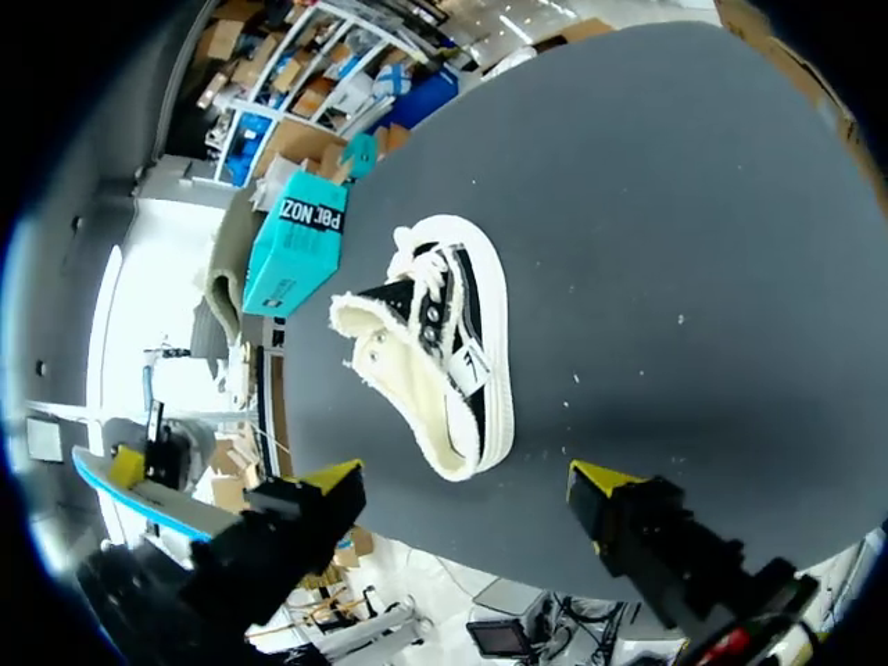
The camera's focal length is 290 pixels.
closer: the shoebox at pixel 294,257 or the shoe at pixel 430,332: the shoe
point-to-point distance the shoebox at pixel 294,257–the shoe at pixel 430,332: 403 millimetres
the shoe at pixel 430,332 width, estimated: 175 millimetres
